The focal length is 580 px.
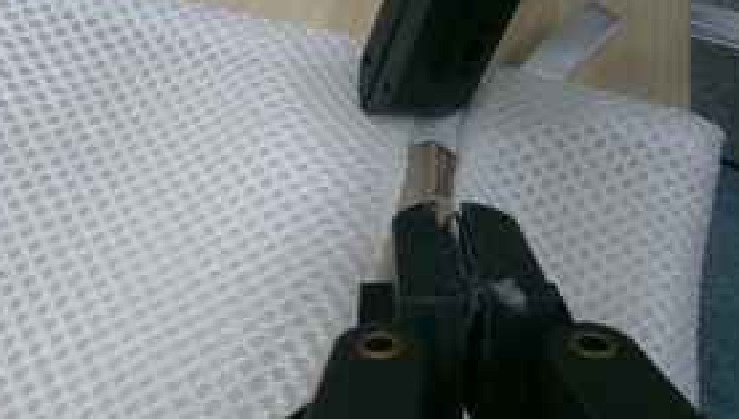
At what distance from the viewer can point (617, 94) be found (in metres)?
0.145

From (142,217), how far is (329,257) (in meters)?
0.044

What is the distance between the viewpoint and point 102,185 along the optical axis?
0.454ft

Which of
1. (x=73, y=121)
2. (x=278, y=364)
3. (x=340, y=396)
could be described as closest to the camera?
(x=340, y=396)

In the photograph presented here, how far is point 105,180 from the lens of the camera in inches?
5.48

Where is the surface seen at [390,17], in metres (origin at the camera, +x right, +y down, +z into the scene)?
(0.005, -0.043, 0.130)

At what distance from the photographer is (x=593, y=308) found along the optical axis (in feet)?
0.414

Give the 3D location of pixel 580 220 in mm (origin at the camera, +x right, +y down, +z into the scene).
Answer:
(50, 3, 135)

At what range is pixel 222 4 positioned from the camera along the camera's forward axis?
170 mm

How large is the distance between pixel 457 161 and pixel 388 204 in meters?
0.021

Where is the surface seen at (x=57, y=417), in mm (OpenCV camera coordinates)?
(-60, 40, 115)

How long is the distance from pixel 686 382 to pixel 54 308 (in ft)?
0.446

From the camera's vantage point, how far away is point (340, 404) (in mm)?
60

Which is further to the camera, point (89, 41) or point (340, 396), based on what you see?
point (89, 41)

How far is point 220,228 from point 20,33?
0.076 meters

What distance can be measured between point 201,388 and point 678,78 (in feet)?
0.494

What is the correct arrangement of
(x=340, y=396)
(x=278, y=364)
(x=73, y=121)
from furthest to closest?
(x=73, y=121) → (x=278, y=364) → (x=340, y=396)

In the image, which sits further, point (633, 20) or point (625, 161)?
point (633, 20)

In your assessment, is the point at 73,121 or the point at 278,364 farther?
the point at 73,121

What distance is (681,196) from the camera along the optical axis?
0.135m

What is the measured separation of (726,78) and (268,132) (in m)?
1.200

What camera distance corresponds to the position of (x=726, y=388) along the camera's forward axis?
0.630ft

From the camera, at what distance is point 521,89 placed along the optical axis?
0.149m
